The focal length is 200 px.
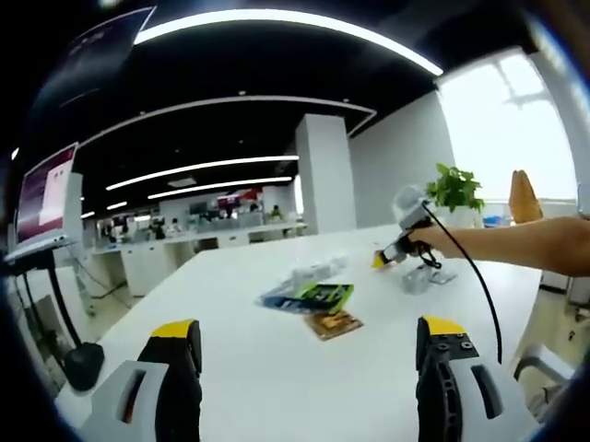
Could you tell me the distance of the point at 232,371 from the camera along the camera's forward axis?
15.7cm

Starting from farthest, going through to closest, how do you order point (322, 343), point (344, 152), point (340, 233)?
point (344, 152) → point (340, 233) → point (322, 343)

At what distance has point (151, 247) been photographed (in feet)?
6.570

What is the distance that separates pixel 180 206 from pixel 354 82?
4.979 metres

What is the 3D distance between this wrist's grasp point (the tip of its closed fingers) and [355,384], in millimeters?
99

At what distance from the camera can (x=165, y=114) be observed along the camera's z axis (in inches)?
81.04

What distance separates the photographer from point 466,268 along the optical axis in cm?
32.7

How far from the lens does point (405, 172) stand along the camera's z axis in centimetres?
273.2

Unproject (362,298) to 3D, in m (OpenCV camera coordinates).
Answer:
(0.098, 0.112, 0.307)

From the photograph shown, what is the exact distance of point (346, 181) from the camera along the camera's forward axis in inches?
120.16

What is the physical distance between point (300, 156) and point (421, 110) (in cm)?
222.8

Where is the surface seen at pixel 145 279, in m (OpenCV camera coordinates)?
(-2.187, 0.646, 1.953)

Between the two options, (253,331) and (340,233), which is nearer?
(253,331)

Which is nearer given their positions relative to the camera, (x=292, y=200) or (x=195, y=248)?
(x=195, y=248)

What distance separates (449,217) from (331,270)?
2.739ft

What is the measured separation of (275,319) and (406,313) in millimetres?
192

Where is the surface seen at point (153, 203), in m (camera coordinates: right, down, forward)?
(-4.304, -0.808, 4.287)

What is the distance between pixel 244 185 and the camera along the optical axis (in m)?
5.028

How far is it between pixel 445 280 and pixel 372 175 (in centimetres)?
362.6

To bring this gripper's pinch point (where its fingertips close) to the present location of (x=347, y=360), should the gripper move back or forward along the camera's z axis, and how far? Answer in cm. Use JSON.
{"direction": "forward", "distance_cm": 4.3}

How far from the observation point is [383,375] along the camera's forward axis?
0.444ft

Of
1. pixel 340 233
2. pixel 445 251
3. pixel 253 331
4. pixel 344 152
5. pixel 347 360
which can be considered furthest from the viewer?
pixel 344 152

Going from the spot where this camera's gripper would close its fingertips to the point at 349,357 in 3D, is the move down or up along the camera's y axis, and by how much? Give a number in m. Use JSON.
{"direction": "down", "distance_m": 0.082}

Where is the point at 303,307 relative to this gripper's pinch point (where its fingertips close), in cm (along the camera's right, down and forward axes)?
(0.1, 7.0, 17.4)

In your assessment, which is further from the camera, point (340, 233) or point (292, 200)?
point (292, 200)

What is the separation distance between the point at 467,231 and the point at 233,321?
0.402m

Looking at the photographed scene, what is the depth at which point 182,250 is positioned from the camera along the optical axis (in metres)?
2.610
